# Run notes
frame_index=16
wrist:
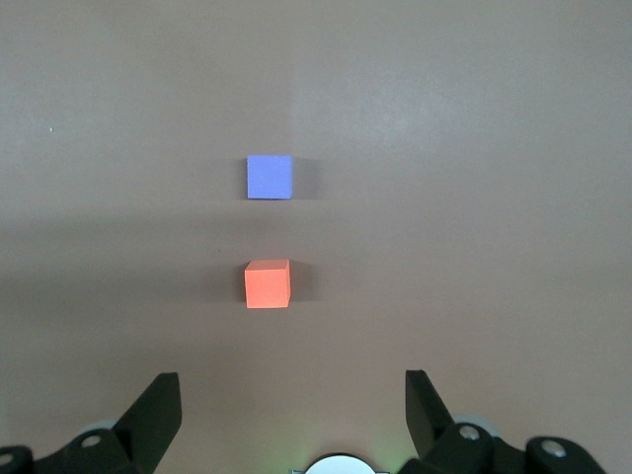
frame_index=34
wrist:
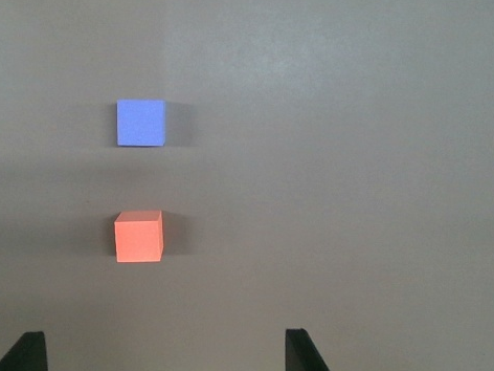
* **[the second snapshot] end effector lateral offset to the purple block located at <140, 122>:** Left: 2.1 inches
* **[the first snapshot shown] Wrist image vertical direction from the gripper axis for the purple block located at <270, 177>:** Up
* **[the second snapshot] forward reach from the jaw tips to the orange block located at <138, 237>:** 15.8 inches
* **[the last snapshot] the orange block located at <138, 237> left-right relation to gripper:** Left
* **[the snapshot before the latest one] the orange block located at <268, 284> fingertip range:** 16.2 inches
